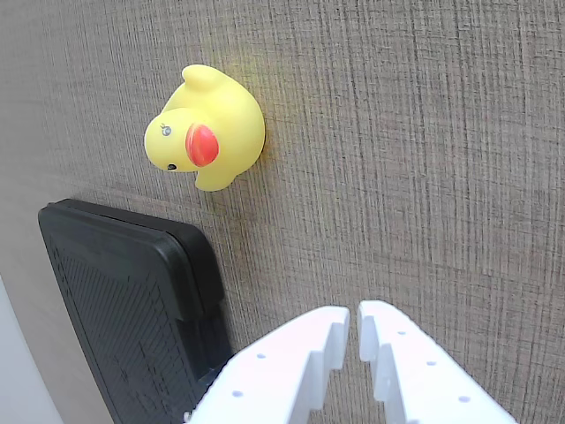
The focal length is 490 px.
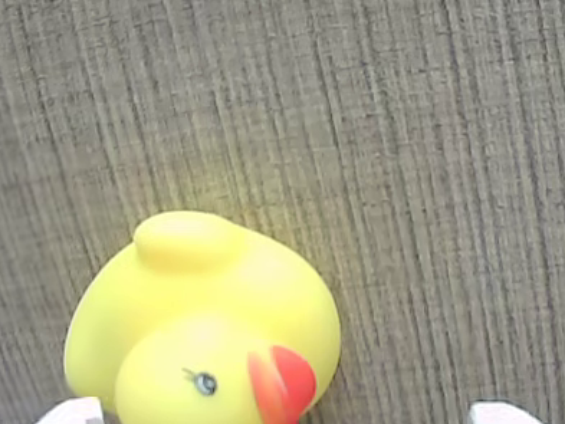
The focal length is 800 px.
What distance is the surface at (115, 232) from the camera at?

11.3 centimeters or so.

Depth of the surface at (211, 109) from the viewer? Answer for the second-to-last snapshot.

14.2 centimeters, roughly.

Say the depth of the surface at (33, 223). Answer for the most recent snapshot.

11.4 centimeters from the camera.

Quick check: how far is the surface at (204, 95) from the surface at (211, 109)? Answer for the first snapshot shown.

About 0.6 centimeters, straight-line.

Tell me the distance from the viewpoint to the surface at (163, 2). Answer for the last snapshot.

I'd say 10.1 centimeters.

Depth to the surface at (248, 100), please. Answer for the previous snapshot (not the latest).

Somewhere near 14.6 centimeters.

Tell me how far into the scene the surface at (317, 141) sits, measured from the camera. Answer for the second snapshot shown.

10.5 centimeters from the camera.

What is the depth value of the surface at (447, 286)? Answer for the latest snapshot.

Roughly 11.1 centimeters from the viewpoint.

